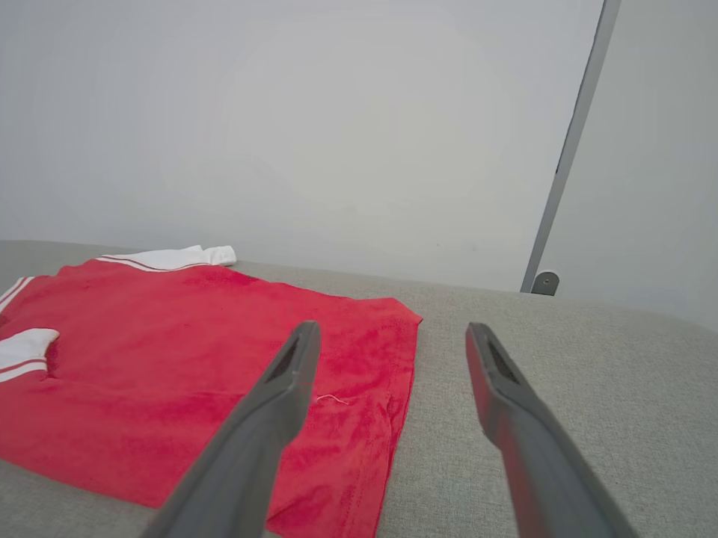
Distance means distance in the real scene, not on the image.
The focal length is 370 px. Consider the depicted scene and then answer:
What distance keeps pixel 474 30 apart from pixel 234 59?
0.343 m

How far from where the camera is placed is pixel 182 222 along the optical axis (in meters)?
0.718

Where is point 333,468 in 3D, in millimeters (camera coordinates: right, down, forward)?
(-16, 125, 232)

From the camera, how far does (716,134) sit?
472 millimetres

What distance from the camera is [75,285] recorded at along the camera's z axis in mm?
417

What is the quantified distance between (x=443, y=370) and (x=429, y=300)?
107mm

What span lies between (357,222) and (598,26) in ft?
1.439

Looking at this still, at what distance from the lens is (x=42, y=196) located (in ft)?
2.441

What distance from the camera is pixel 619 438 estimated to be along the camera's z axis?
0.255 m

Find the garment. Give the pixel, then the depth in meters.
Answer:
(209, 337), 0.341 meters

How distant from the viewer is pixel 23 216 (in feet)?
2.561

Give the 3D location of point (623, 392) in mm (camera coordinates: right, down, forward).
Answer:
(222, 104, 290)

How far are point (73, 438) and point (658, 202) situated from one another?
0.752 meters

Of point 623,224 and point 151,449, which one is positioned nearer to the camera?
point 151,449

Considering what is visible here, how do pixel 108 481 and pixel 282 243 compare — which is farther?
pixel 282 243

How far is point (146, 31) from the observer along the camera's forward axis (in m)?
0.550

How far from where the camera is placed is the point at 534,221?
58.4cm
